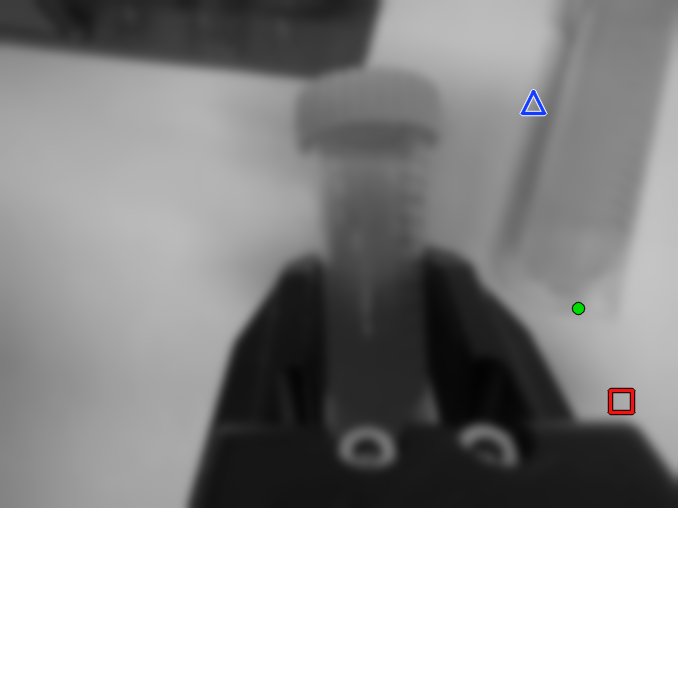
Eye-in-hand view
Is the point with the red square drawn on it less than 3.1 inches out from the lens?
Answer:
no
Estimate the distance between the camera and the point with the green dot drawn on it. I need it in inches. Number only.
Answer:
5.0
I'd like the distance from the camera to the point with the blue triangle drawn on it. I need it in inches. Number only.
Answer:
5.9
